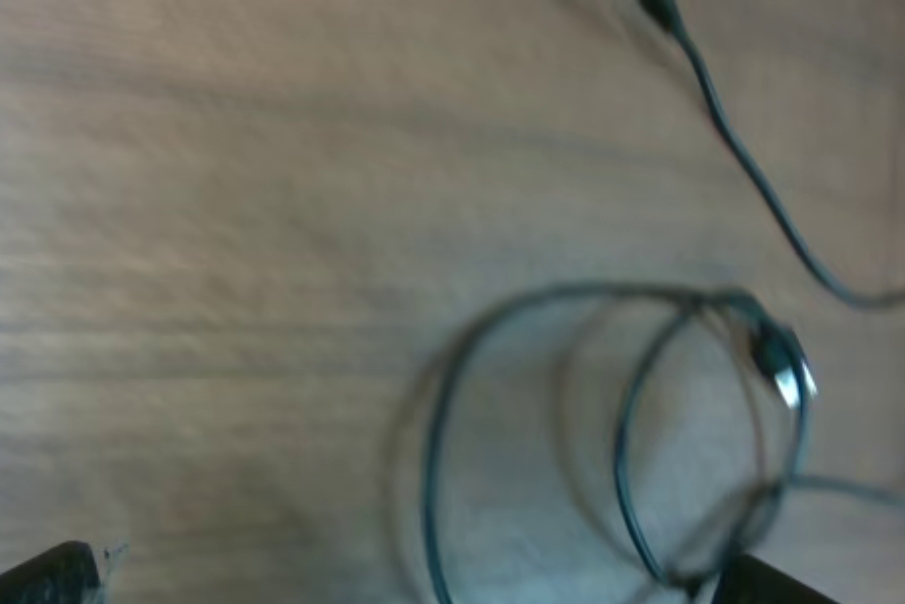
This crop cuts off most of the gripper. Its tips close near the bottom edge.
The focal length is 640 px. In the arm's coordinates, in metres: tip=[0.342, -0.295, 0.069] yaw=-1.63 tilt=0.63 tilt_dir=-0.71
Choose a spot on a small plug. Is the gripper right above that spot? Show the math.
Small plug: at (775, 342)
Where the gripper would land: (288, 494)
Gap right in the picture ≈ 0.185 m
Gap up in the picture ≈ 0.045 m
Picture right, in the arm's axes = (cos(yaw), sin(yaw)) = (cos(-1.63), sin(-1.63)) = (-0.059, -0.998)
Picture up, in the arm's axes = (-sin(yaw), cos(yaw)) = (0.998, -0.059)
Move = gap right × picture right + gap up × picture up = 0.185 × (-0.059, -0.998) + 0.045 × (0.998, -0.059) = (0.034, -0.187) m
Goal = tip + move = (0.342, -0.295) + (0.034, -0.187) = (0.376, -0.482) m
Length of the move = √(0.034² + (-0.187)²) = 0.190 m
Lined up (within 0.02 m)? 0.190 ≥ 0.02, so no
